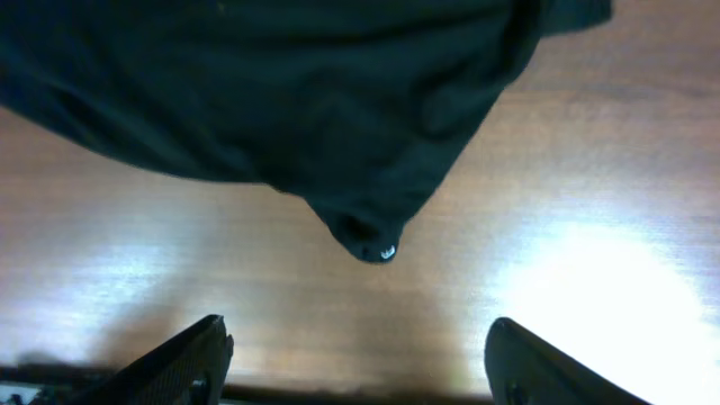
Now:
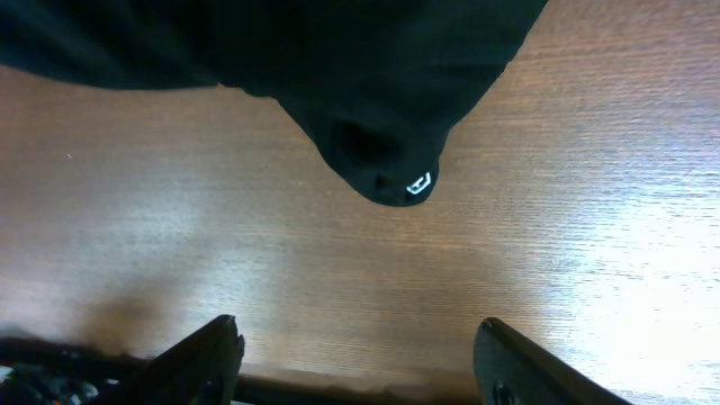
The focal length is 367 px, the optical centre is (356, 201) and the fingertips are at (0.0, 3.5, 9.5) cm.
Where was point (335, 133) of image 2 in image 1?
[341, 221]
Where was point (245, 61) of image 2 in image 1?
[281, 176]
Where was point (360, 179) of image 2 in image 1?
[354, 249]
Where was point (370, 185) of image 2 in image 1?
[360, 252]
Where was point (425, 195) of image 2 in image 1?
[391, 258]
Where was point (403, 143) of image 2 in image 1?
[380, 230]
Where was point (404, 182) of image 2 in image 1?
[379, 251]
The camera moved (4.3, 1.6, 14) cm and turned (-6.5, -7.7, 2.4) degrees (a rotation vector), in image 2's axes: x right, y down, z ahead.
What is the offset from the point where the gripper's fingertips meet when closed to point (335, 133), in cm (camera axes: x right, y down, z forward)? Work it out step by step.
Same point in image 1: (341, 221)
Lens distortion: small
Corrected for the turn = (341, 221) rotated by (6.5, 7.7, -2.4) degrees = (390, 179)
Parallax in x = 390 - 335 = 55 px
Pixels from centre = 390 - 356 = 34 px
Depth = (focal length * move right - pixels from centre * move ahead) / parallax = (367 * 4.3 - 34 * 14) / 55 = (1578.1 - 476) / 55 = 1102.1 / 55 = 20.0 cm
Right of the camera = (x - centre x) * depth / focal length = (335 - 356) * 20.0 / 367 = -1.1 cm
Down from the camera = (y - centre y) * depth / focal length = (133 - 201) * 20.0 / 367 = -3.7 cm
From the fingertips = (right, down, depth) - fingertips = (-1.1, -3.7, 20.0) - (0.0, 3.5, 9.5) = (-1.1, -7.2, 10.5) cm
Would the fingertips close on that exact spot? no
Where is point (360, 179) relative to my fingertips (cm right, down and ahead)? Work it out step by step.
Same point in image 1: (354, 249)
Lens distortion: small
Corrected for the turn = (354, 249) rotated by (6.5, 7.7, -2.4) degrees = (405, 206)
Parallax in x = 405 - 360 = 45 px
Pixels from centre = 405 - 356 = 49 px
Depth = (focal length * move right - pixels from centre * move ahead) / parallax = (367 * 4.3 - 49 * 14) / 45 = (1578.1 - 686) / 45 = 892.1 / 45 = 19.8 cm
Right of the camera = (x - centre x) * depth / focal length = (360 - 356) * 19.8 / 367 = 0.2 cm
Down from the camera = (y - centre y) * depth / focal length = (179 - 201) * 19.8 / 367 = -1.2 cm
From the fingertips = (right, down, depth) - fingertips = (0.2, -1.2, 19.8) - (0.0, 3.5, 9.5) = (0.2, -4.7, 10.3) cm
Would the fingertips close on that exact spot? no
